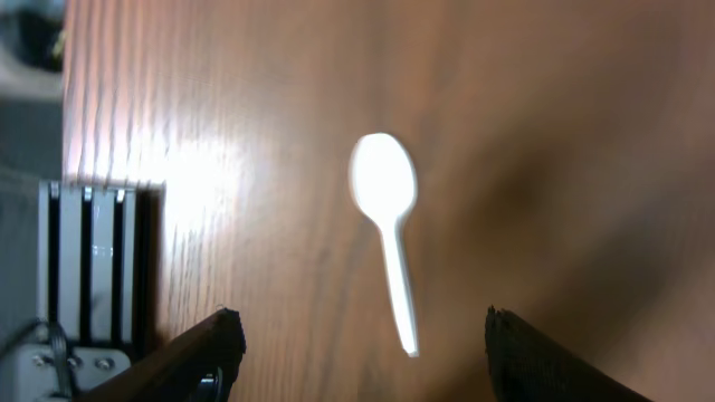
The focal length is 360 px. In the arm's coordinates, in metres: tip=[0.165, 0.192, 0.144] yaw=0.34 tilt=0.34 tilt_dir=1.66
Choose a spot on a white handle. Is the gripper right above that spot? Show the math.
White handle: pixel (398, 278)
Going straight down, the gripper lands at: (340, 218)
Offset right in the image ~ 0.043 m
Offset up in the image ~ -0.045 m
Image right, in the arm's axes = (cos(yaw), sin(yaw)) = (cos(0.34), sin(0.34)) = (0.943, 0.333)
Image up, in the arm's axes = (-sin(yaw), cos(yaw)) = (-0.333, 0.943)
Move = offset right * image right + offset up * image up = 0.043 * (0.943, 0.333) + (-0.045) * (-0.333, 0.943) = (0.056, -0.028) m
Target = tip + move = (0.165, 0.192) + (0.056, -0.028) = (0.221, 0.164) m
Distance to move = sqrt(0.056**2 + (-0.028)**2) = 0.063 m
Lined up (within 0.02 m)? 0.063 >= 0.02, so no
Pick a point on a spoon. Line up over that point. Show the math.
Spoon: pixel (383, 180)
Going straight down, the gripper lands at: (340, 218)
Offset right in the image ~ 0.030 m
Offset up in the image ~ 0.028 m
Image right, in the arm's axes = (cos(yaw), sin(yaw)) = (cos(0.34), sin(0.34)) = (0.943, 0.333)
Image up, in the arm's axes = (-sin(yaw), cos(yaw)) = (-0.333, 0.943)
Move = offset right * image right + offset up * image up = 0.030 * (0.943, 0.333) + 0.028 * (-0.333, 0.943) = (0.019, 0.036) m
Target = tip + move = (0.165, 0.192) + (0.019, 0.036) = (0.184, 0.228) m
Distance to move = sqrt(0.019**2 + 0.036**2) = 0.041 m
Lined up already (within 0.02 m)? 0.041 >= 0.02, so no
